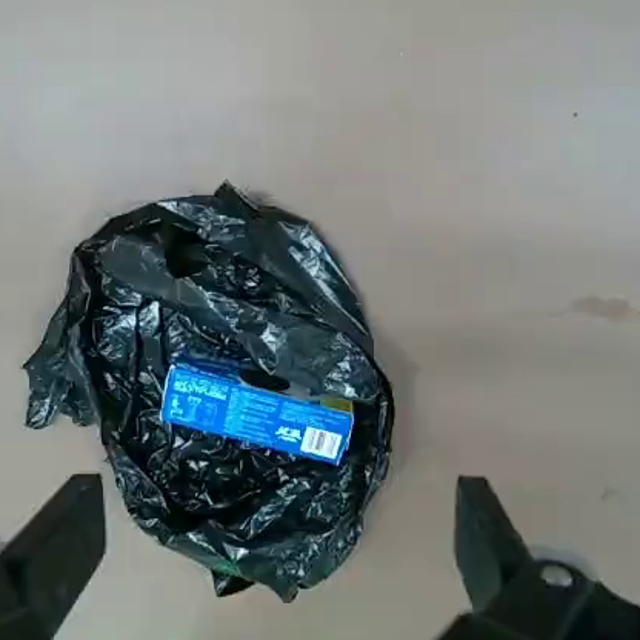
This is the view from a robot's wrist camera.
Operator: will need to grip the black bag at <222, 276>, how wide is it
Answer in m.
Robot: 0.368 m
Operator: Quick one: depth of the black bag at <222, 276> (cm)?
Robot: 50.7 cm
